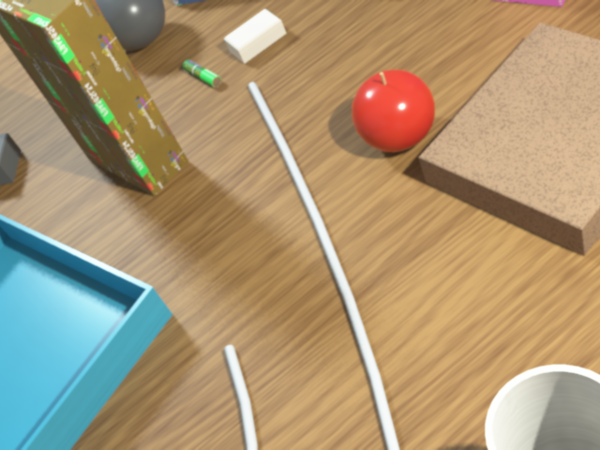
Q: Camera-to-box at <556, 136> range (centimetres)? Digits only.
A: 61.0
Q: Please verify whether the lens is less than 120 cm from the spot at pixel <477, 110>.
A: yes
Q: What's the range from the camera to the block at <255, 36> (centimetres)? Digits only.
A: 79.0
Q: Between the box at <556, 136> and the battery at <202, 73>, how far is it (centimetres)? Digits only.
A: 32.3
Q: Check which of the spot at pixel <562, 50> and the battery at <202, 73> is farther from the camera.
A: battery at <202, 73>
Q: Determine the distance from the spot at pixel <383, 270> to the block at <255, 36>. I need it in centimetres. Digits only.
A: 27.4
Q: Work out which of the spot at pixel <383, 270> and the spot at pixel <476, 28> is closer to the camera.
A: spot at pixel <383, 270>
Q: How far apart, point to point, are the spot at pixel <477, 110> and the spot at pixel <562, 50> (centimetres)? Digits only.
A: 7.6
